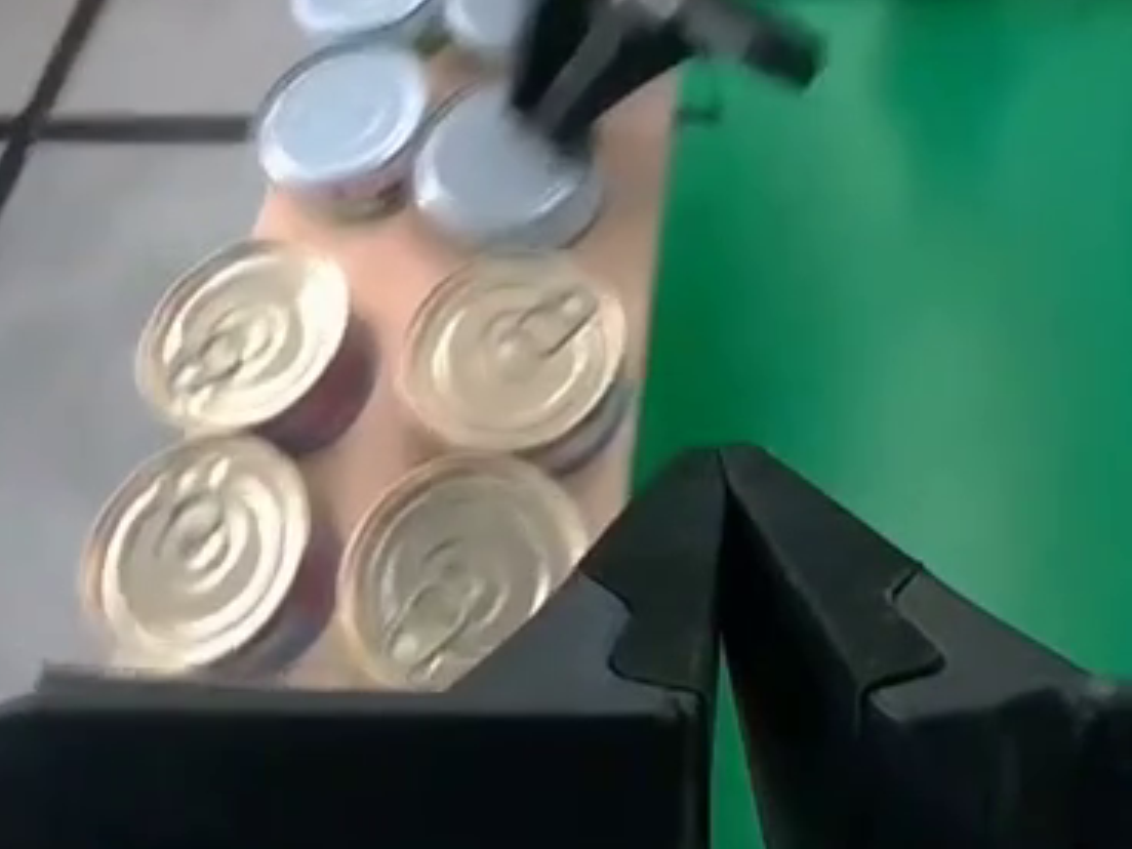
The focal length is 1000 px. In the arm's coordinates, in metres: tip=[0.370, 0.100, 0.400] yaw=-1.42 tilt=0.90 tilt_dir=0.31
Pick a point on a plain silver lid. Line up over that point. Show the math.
Plain silver lid: pixel (342, 109)
Spot straight below the gripper: (843, 813)
Offset right in the image ≈ -0.193 m
Offset up in the image ≈ 0.283 m
Image right, in the arm's axes = (cos(yaw), sin(yaw)) = (cos(-1.42), sin(-1.42)) = (0.150, -0.989)
Image up, in the arm's axes = (-sin(yaw), cos(yaw)) = (0.989, 0.150)
Move = offset right * image right + offset up * image up = -0.193 * (0.150, -0.989) + 0.283 * (0.989, 0.150) = (0.251, 0.233) m
Target = tip + move = (0.370, 0.100) + (0.251, 0.233) = (0.621, 0.333) m
Distance to move = sqrt(0.251^2 + 0.233^2) = 0.342 m
Lined up already (within 0.02 m)? 0.342 >= 0.02, so no
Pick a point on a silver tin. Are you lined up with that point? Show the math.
Silver tin: pixel (509, 192)
Spot straight below the gripper: (843, 813)
Offset right in the image ≈ -0.109 m
Offset up in the image ≈ 0.222 m
Image right, in the arm's axes = (cos(yaw), sin(yaw)) = (cos(-1.42), sin(-1.42)) = (0.150, -0.989)
Image up, in the arm's axes = (-sin(yaw), cos(yaw)) = (0.989, 0.150)
Move = offset right * image right + offset up * image up = -0.109 * (0.150, -0.989) + 0.222 * (0.989, 0.150) = (0.203, 0.141) m
Target = tip + move = (0.370, 0.100) + (0.203, 0.141) = (0.573, 0.241) m
Distance to move = sqrt(0.203^2 + 0.141^2) = 0.247 m
Lined up (within 0.02 m)? 0.247 >= 0.02, so no
